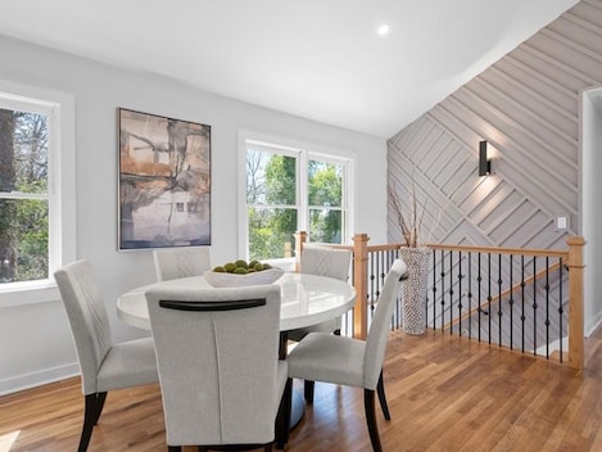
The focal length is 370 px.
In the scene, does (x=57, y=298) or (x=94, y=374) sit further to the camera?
(x=57, y=298)

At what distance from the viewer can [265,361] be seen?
1357 millimetres

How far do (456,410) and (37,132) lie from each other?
11.4 ft

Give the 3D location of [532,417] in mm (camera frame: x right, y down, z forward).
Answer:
(1371, 1137, 2106)

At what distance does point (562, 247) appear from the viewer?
12.2ft

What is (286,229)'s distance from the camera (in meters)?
4.42

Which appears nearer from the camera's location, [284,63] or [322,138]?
[284,63]

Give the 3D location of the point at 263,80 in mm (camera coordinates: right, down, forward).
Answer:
(-356, -1427, 3657)

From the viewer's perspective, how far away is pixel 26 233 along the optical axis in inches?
109

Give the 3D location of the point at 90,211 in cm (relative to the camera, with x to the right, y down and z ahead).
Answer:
(-162, -11, 294)

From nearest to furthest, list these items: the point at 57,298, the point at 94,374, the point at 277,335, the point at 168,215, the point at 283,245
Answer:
the point at 277,335, the point at 94,374, the point at 57,298, the point at 168,215, the point at 283,245

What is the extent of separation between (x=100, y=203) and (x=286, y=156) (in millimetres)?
2150

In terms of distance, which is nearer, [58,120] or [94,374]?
[94,374]

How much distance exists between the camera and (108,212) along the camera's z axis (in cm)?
303

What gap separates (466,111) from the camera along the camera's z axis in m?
4.56

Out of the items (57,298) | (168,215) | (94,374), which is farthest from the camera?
(168,215)

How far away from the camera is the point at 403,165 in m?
5.36

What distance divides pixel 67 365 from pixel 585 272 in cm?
477

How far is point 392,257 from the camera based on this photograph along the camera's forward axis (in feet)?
16.3

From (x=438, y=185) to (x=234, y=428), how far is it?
426cm

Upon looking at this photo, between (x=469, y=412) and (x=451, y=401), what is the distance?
151mm

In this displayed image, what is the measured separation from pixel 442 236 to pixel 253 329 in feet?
13.2

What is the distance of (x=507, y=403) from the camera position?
2277 mm
